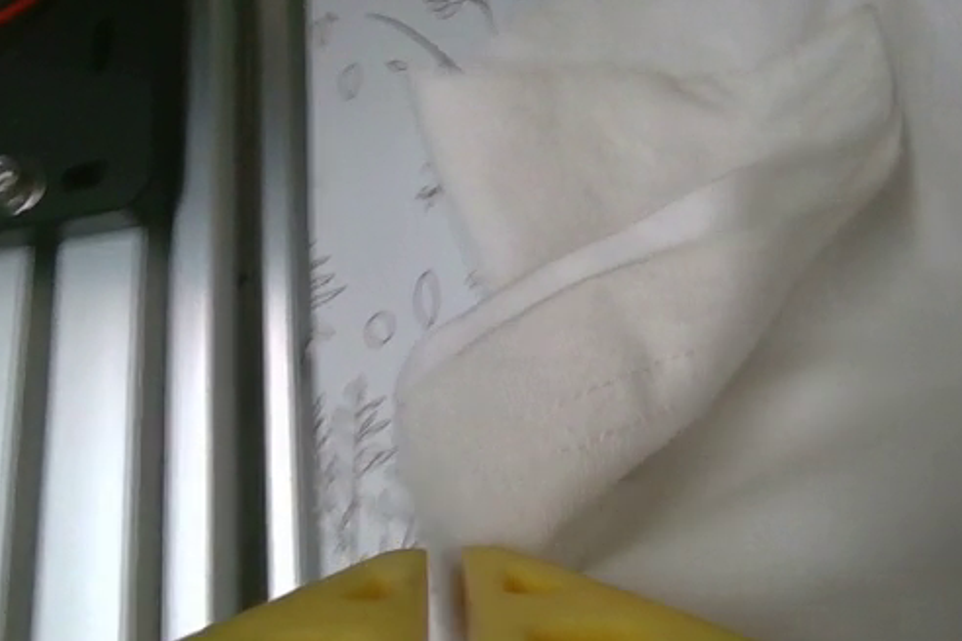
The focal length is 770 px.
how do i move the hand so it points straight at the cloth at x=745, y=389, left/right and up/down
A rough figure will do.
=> 0.05 m right and 0.00 m up.
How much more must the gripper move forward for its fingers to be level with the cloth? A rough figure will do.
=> 0.04 m.
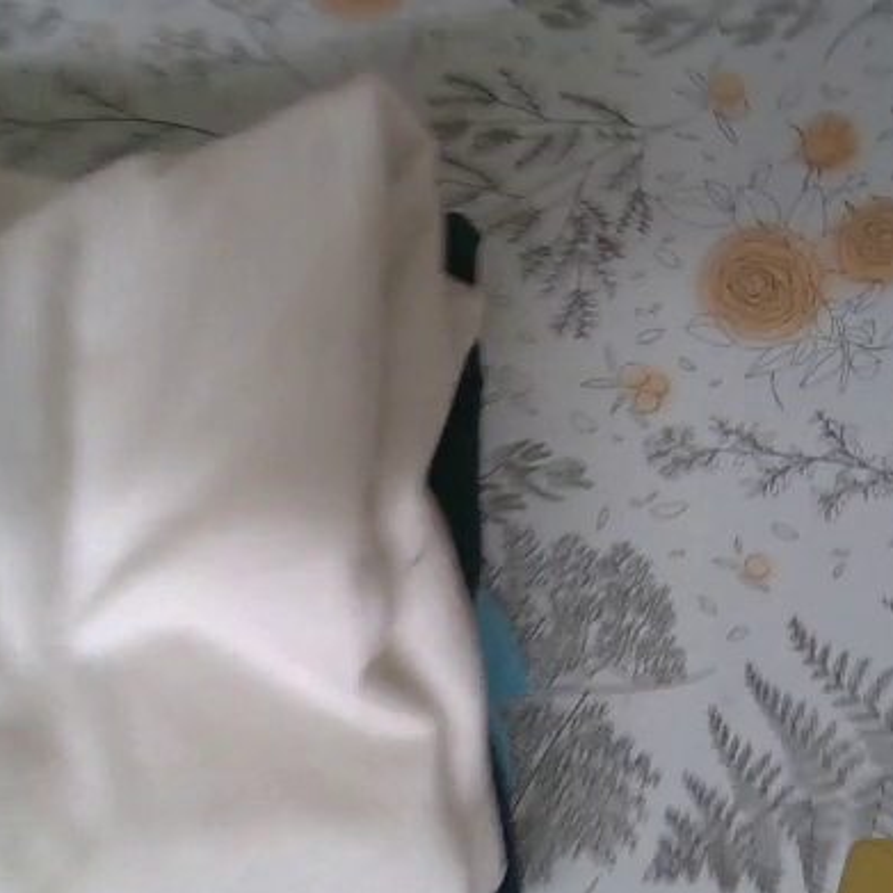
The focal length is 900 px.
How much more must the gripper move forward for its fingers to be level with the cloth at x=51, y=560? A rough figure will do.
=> 0.11 m.
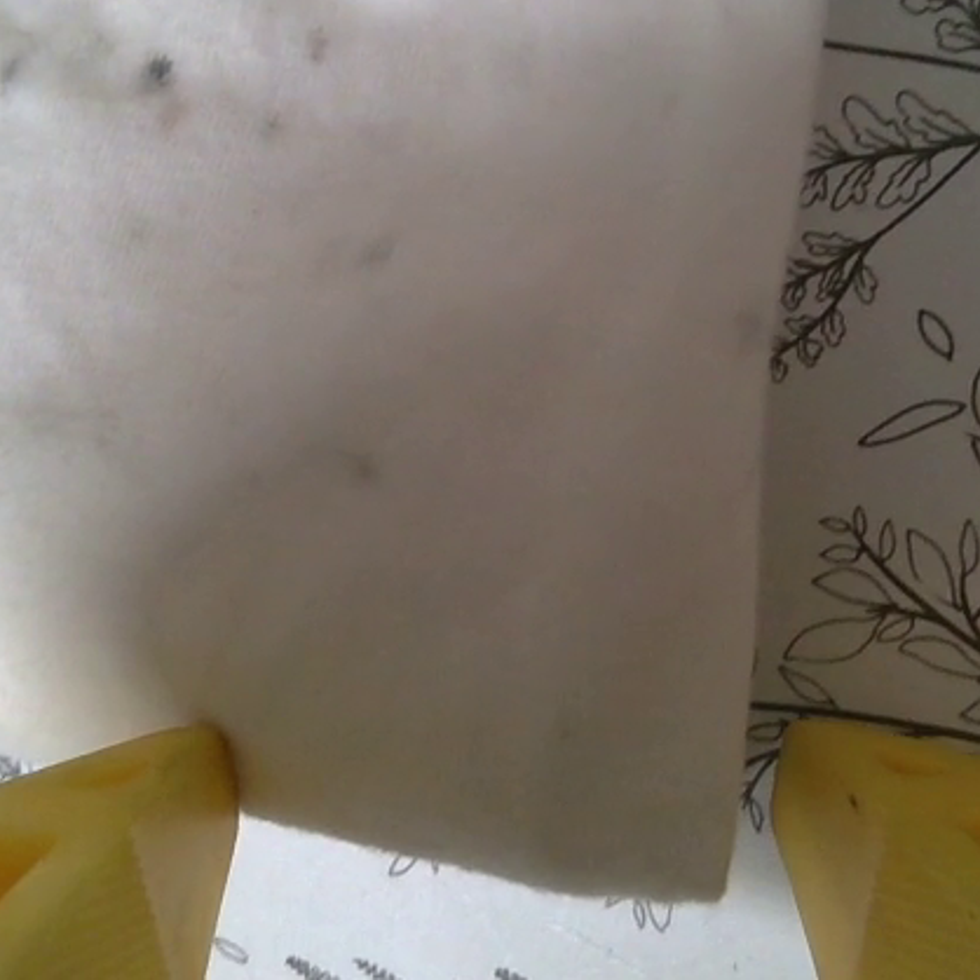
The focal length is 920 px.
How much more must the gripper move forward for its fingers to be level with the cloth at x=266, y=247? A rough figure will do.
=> 0.03 m.
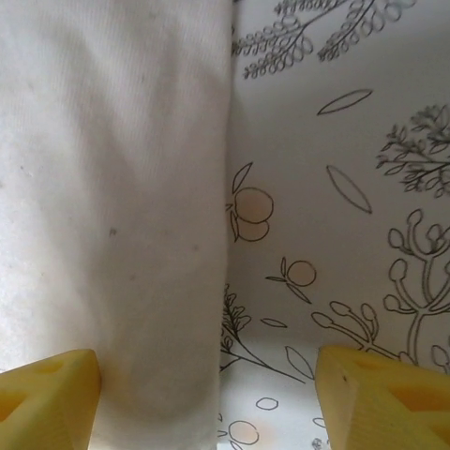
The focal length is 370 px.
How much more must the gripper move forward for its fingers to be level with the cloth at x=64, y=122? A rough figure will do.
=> 0.02 m.
